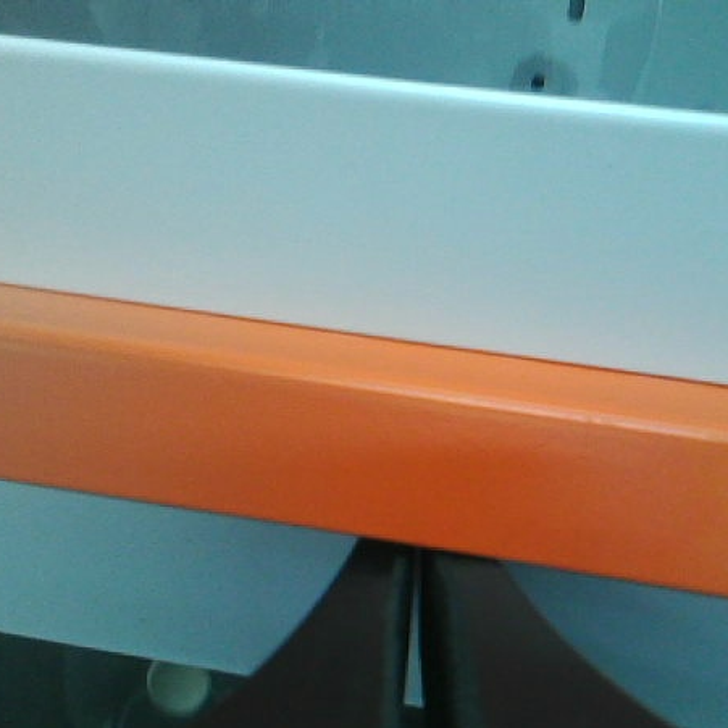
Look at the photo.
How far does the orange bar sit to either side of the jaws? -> right by 36 millimeters
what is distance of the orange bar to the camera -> 102 millimeters
